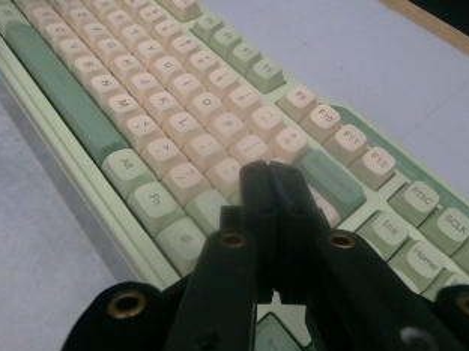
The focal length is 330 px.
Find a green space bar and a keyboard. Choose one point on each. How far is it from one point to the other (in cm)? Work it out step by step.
Green space bar: at (99, 138), depth ≈ 15.8 cm
Keyboard: at (160, 102), depth ≈ 17.7 cm
Difference in the image plane ≈ 3.3 cm
Depth difference = 17.7 - 15.8 = 1.9 cm
Straight-line distance = √(difference in the image plane² + depth difference²) = √(3.3² + 1.9²) = 3.8 cm
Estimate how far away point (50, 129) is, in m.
0.168
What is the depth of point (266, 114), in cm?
17.9
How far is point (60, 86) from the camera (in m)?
0.174
